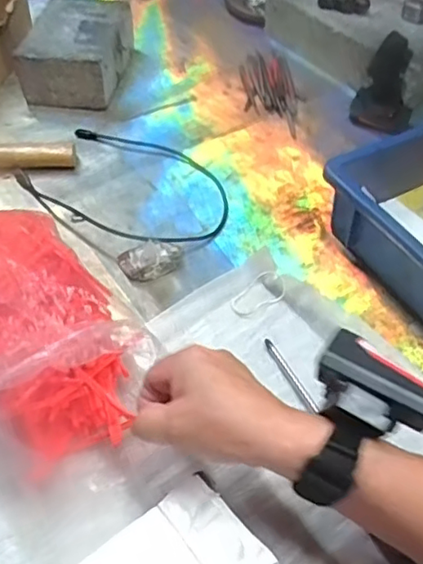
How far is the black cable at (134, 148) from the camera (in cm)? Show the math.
Edge pixels: (16, 173), (228, 216)
Real size ≈ 22.5 cm
Apparent size = √((228 - 16)² + (216 - 173)²) = 216 px
Focal length ≈ 610 px
Depth = focal length · real size / apparent size = 610 · 22.5 / 216 = 63.5 cm
